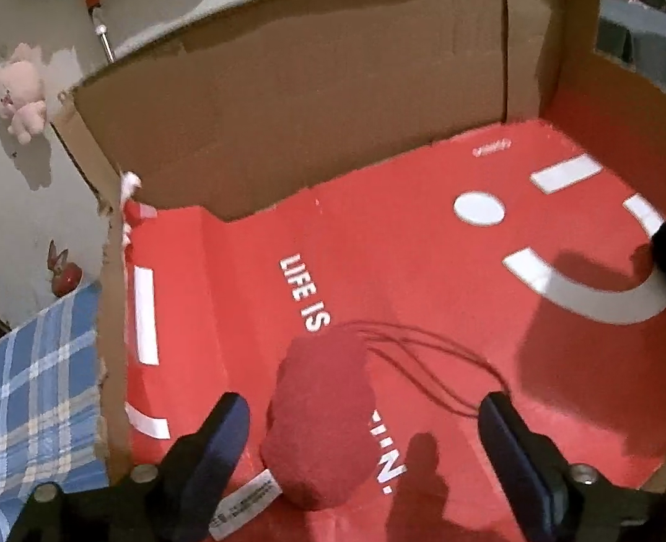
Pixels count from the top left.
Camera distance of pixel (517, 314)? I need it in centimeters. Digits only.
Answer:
17.0
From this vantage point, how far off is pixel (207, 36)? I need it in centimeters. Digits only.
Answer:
16.9
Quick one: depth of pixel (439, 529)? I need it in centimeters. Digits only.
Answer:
11.7
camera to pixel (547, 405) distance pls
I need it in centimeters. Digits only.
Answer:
13.8
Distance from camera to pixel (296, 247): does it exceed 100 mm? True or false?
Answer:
true
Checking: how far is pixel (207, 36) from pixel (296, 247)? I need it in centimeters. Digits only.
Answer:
13.7
